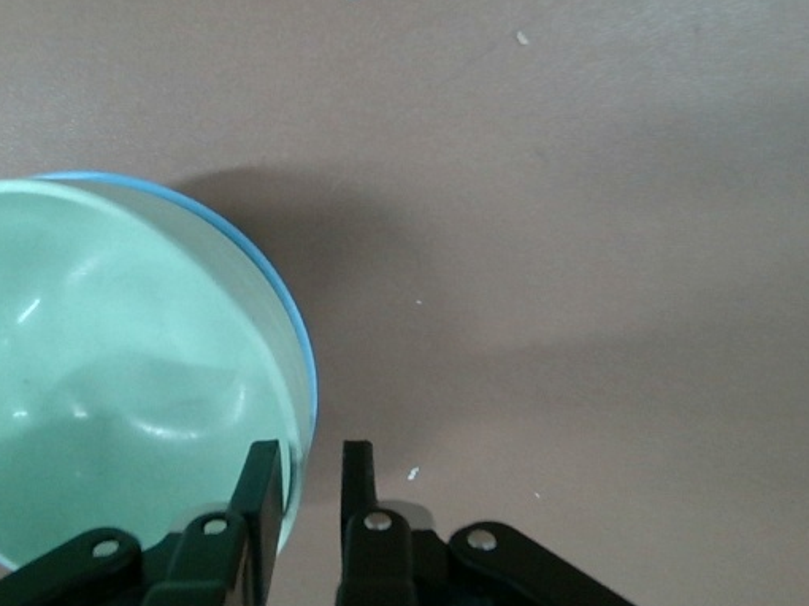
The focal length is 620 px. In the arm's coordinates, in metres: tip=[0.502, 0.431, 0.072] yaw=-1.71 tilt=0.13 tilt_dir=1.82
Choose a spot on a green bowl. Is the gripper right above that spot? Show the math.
Green bowl: pixel (88, 348)
Spot straight below the gripper: (310, 475)
Gap right in the picture: about -0.085 m
Gap up in the picture: about 0.019 m
Picture right, in the arm's axes = (cos(yaw), sin(yaw)) = (cos(-1.71), sin(-1.71)) = (-0.139, -0.990)
Picture up, in the arm's axes = (-sin(yaw), cos(yaw)) = (0.990, -0.139)
Move = gap right * picture right + gap up * picture up = -0.085 * (-0.139, -0.990) + 0.019 * (0.990, -0.139) = (0.031, 0.082) m
Target = tip + move = (0.502, 0.431) + (0.031, 0.082) = (0.533, 0.513) m
Distance to move = sqrt(0.031^2 + 0.082^2) = 0.088 m
Lined up (within 0.02 m)? 0.088 >= 0.02, so no
